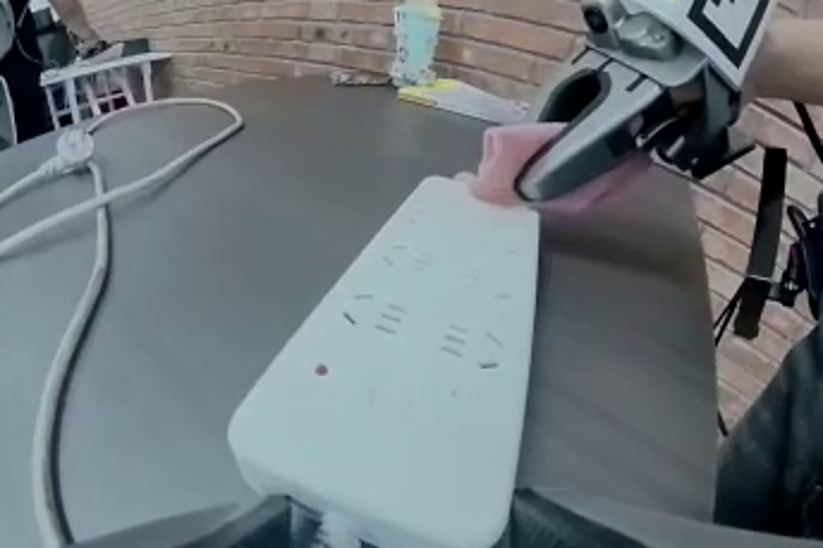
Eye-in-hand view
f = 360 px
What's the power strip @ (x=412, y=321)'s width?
about 8.3 cm

